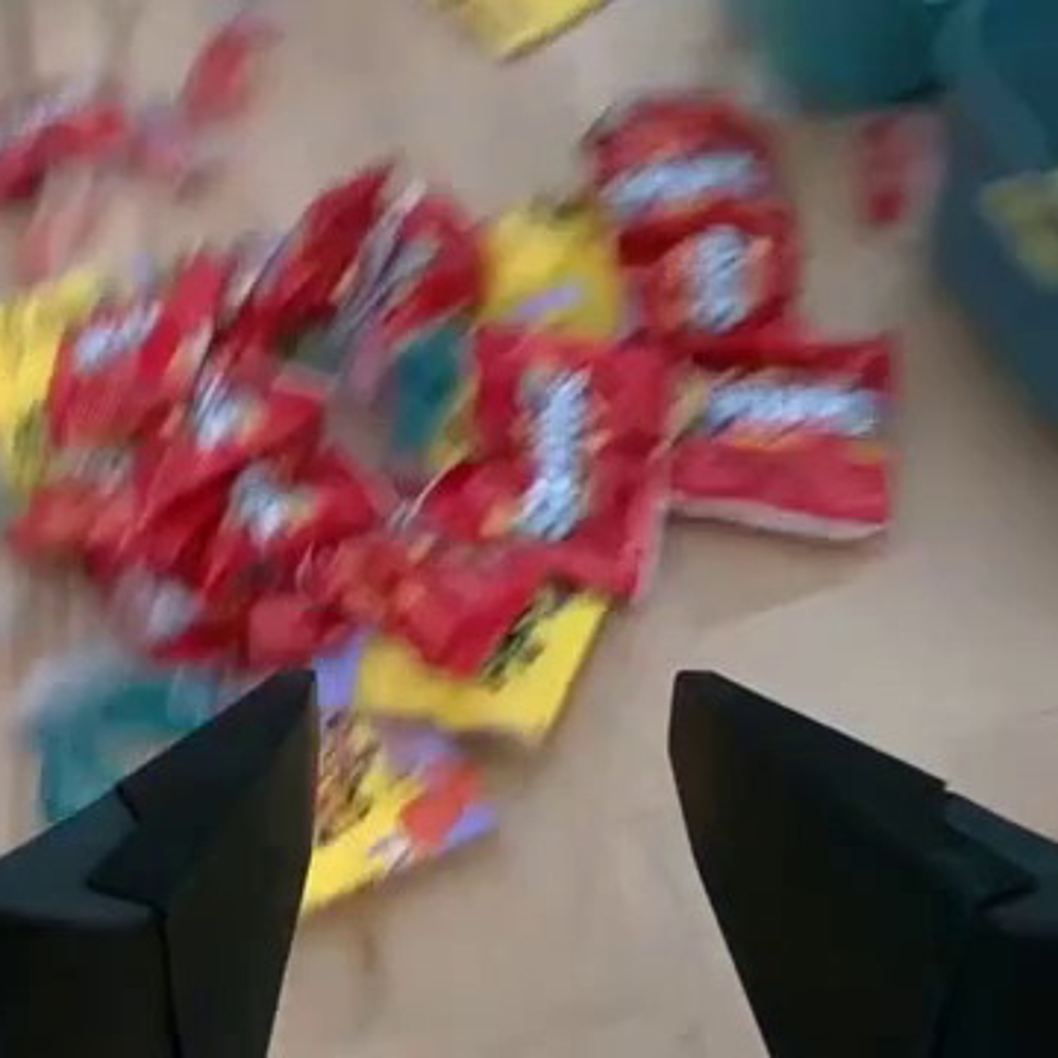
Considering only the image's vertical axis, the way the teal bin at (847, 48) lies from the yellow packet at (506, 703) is up.
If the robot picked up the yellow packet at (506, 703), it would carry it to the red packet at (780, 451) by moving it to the right in the frame.
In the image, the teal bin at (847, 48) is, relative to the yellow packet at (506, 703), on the right.
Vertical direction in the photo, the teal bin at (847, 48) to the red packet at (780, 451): down.
